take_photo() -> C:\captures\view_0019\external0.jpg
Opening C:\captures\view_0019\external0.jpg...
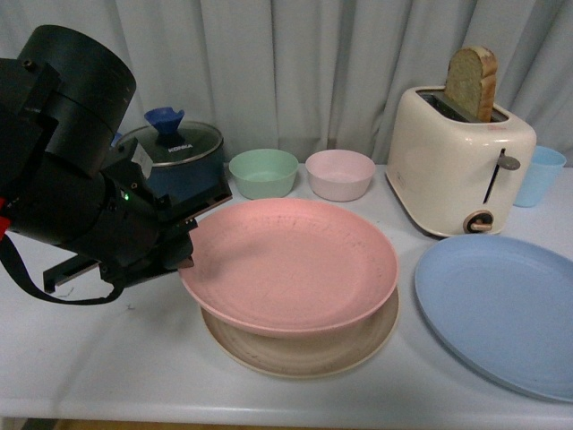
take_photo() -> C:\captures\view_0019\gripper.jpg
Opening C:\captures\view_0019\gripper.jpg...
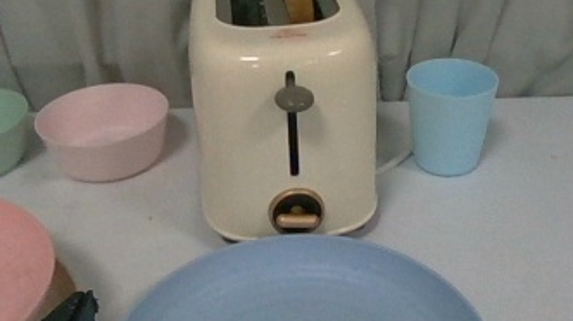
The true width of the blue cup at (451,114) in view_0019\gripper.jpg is 6.9 cm.
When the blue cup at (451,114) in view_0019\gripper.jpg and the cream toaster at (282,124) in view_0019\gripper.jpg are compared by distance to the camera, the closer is the cream toaster.
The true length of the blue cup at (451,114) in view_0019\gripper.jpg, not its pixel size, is 10.9 cm.
